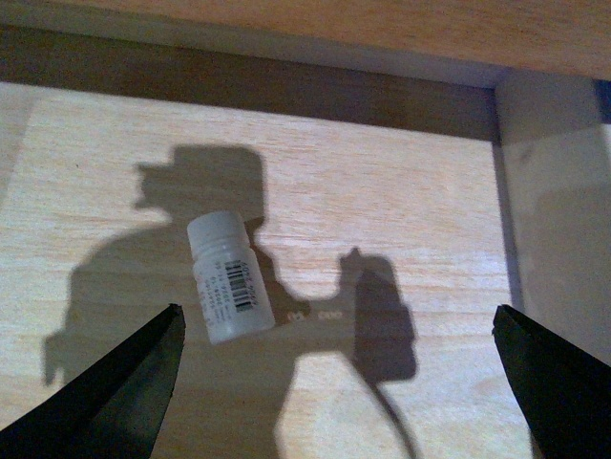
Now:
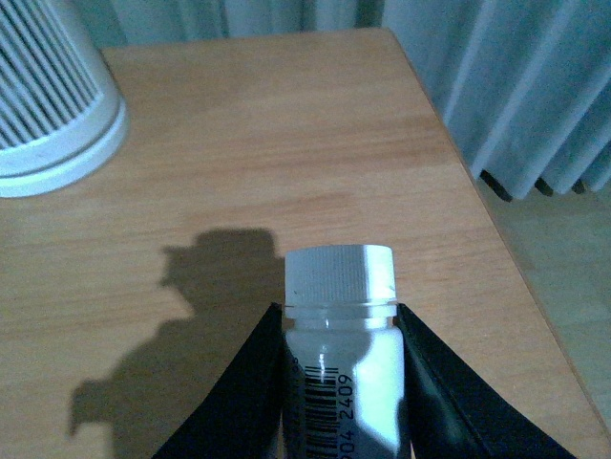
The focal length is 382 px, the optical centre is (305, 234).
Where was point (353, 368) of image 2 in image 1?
moved
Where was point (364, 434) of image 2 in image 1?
moved
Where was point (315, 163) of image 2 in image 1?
out of view
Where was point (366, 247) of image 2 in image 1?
moved
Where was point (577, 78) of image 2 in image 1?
out of view
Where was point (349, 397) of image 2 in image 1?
moved
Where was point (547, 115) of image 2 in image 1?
out of view
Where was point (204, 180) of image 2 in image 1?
out of view
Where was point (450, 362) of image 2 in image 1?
on the gripper
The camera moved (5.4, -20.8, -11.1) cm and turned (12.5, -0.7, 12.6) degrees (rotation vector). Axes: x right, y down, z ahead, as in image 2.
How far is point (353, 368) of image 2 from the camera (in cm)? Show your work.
Same point in image 1: it moved, so can't triangulate
Depth by eye: about 7.7 cm
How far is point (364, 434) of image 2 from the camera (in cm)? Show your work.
Same point in image 1: it moved, so can't triangulate
Depth by eye: about 7.6 cm
